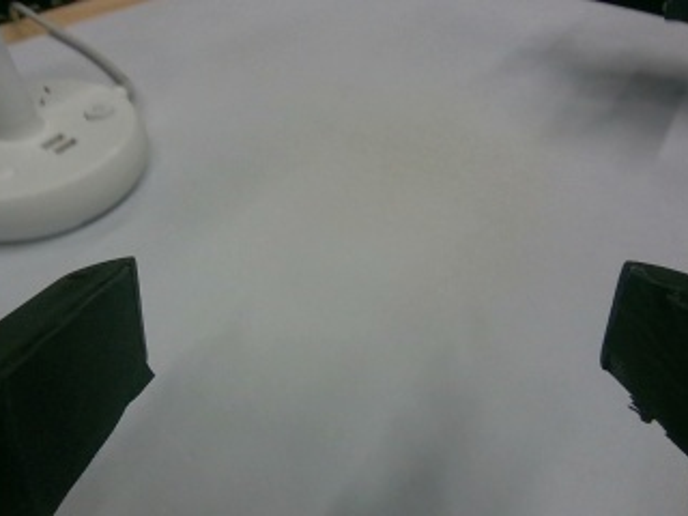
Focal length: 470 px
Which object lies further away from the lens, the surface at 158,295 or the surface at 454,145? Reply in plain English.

I think the surface at 454,145.

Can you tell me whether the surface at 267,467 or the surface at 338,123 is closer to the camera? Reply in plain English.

The surface at 267,467, it seems.

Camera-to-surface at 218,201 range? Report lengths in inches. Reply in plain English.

10.0in, roughly.

